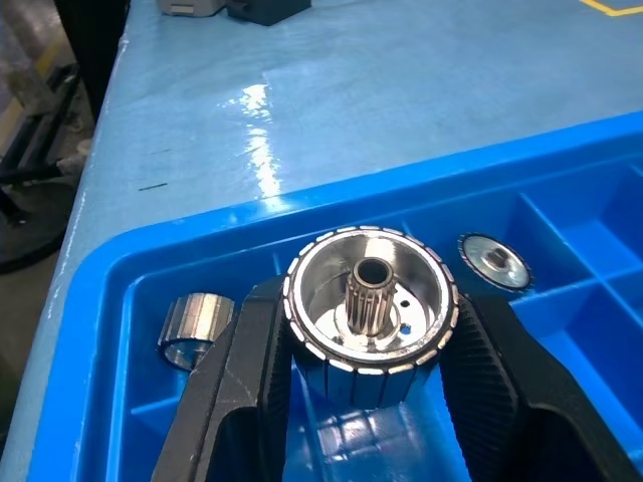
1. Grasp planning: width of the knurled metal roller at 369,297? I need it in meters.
0.034
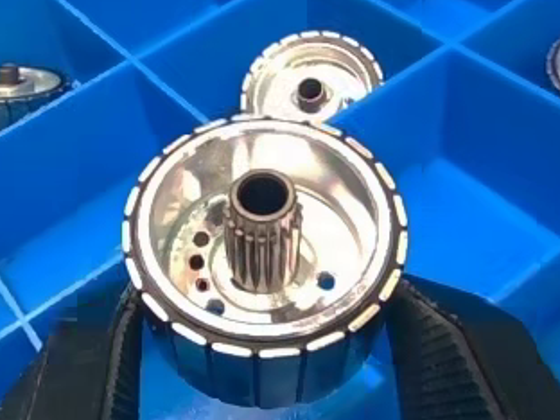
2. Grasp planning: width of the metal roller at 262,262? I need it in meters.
0.035
